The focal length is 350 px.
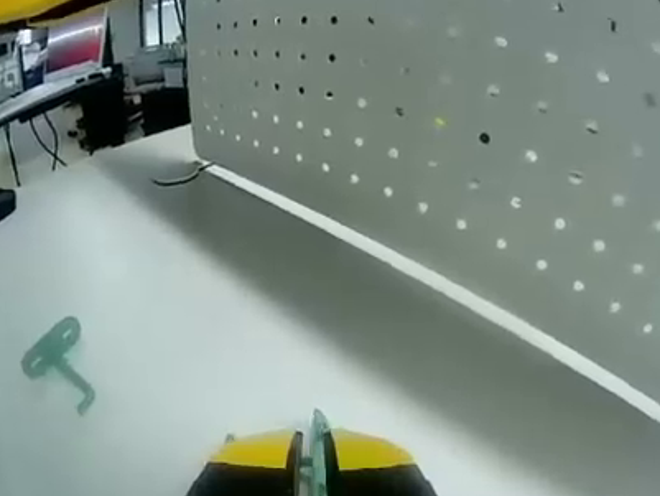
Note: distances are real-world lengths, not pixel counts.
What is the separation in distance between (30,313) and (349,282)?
0.715ft

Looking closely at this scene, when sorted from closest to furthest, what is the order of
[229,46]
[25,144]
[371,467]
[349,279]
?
[371,467]
[349,279]
[229,46]
[25,144]

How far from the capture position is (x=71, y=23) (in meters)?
0.444

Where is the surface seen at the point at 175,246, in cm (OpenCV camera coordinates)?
(-11.3, -0.2, 23.7)

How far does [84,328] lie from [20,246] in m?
0.157

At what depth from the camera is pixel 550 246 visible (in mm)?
156

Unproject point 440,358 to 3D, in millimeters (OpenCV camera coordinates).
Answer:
(59, 57, 171)

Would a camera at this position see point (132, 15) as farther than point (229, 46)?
Yes

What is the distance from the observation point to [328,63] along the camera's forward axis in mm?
201

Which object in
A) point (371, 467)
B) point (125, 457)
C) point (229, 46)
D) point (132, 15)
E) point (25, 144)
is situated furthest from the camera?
point (132, 15)

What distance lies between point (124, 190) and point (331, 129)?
0.233m

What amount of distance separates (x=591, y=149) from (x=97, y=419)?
260 millimetres

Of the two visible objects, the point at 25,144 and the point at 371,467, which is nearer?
the point at 371,467

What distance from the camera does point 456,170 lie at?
178 millimetres

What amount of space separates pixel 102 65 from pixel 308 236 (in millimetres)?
511

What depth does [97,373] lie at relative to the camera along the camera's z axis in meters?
0.141

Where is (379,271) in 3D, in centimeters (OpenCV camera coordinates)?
(3.3, 1.5, 22.8)

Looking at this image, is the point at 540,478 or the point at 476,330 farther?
the point at 476,330

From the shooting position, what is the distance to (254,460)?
7.5 centimetres

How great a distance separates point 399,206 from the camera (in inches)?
8.41

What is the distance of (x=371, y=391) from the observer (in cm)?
15.2

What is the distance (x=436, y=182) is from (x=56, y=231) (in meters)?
0.314

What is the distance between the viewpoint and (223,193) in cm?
30.7
